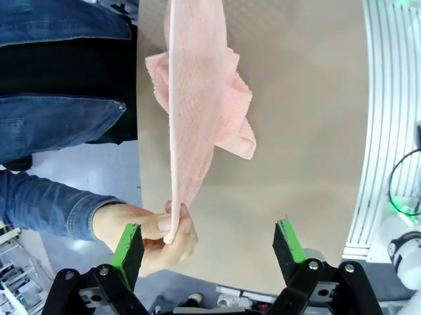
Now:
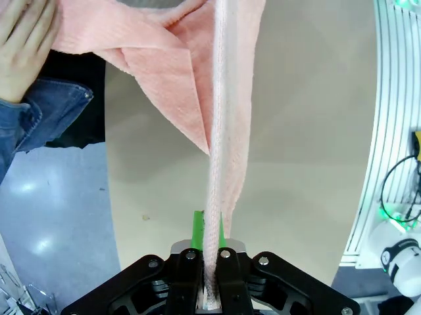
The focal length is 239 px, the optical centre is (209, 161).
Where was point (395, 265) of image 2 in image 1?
[399, 256]
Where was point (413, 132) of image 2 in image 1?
[418, 126]
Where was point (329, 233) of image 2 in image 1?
[330, 220]
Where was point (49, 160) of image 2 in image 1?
[89, 160]
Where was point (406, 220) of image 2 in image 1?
[415, 213]
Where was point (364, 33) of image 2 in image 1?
[355, 33]
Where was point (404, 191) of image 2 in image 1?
[413, 185]
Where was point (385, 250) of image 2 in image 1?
[392, 242]
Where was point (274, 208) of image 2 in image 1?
[278, 194]
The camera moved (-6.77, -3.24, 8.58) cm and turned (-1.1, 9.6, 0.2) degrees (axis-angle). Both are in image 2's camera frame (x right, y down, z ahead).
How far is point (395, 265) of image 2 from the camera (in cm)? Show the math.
Match in image 1: (399, 256)
Lens distortion: too large to triangulate
Estimated depth: about 43.8 cm
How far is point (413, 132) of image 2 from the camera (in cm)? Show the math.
Match in image 1: (418, 126)
Lens distortion: too large to triangulate
Estimated depth: about 50.9 cm
